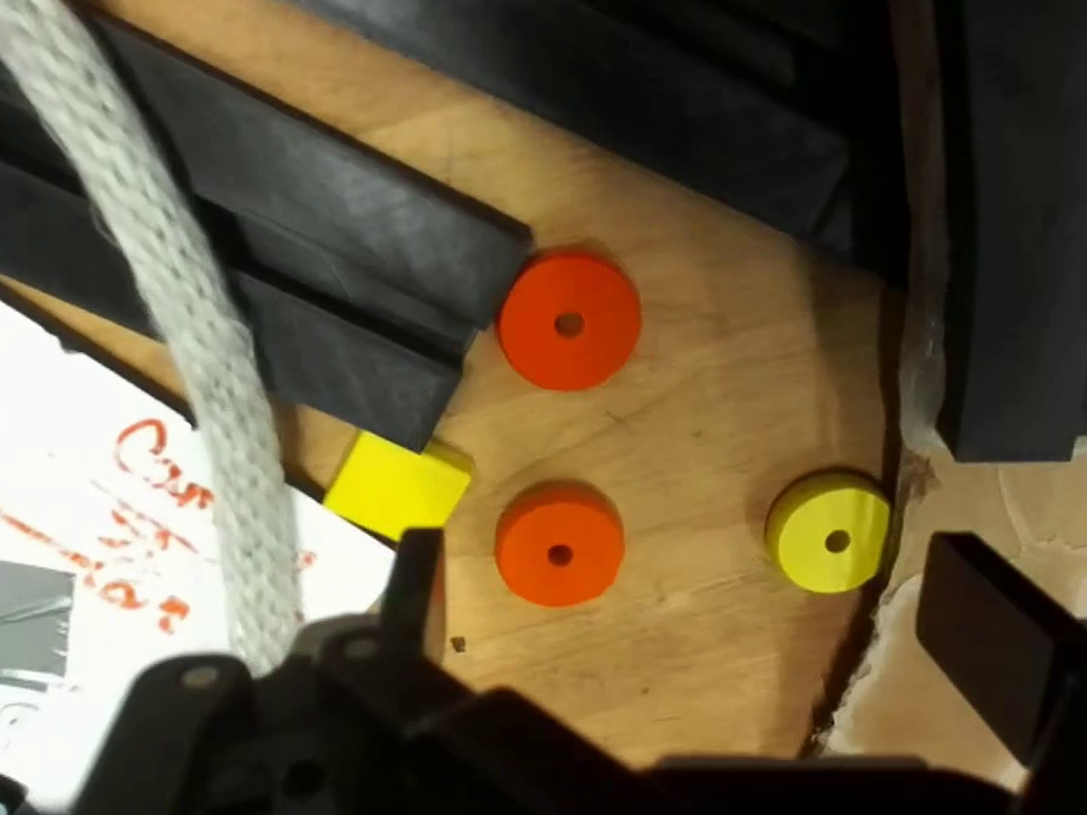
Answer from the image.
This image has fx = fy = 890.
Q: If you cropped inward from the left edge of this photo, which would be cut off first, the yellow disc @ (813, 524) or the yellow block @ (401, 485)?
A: the yellow block
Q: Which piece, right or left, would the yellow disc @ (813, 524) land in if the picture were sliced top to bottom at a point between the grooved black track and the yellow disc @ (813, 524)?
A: right
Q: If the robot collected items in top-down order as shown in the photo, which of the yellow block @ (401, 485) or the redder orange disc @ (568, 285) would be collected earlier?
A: the redder orange disc
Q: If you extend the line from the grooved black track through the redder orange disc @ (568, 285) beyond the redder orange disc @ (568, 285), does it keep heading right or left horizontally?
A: right
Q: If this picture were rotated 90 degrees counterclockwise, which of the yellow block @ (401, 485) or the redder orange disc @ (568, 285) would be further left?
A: the redder orange disc
